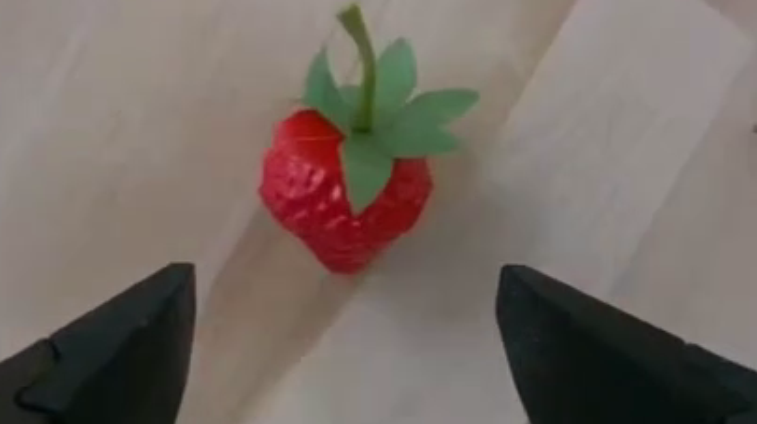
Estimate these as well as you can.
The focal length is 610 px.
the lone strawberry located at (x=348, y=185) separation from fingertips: 24 mm
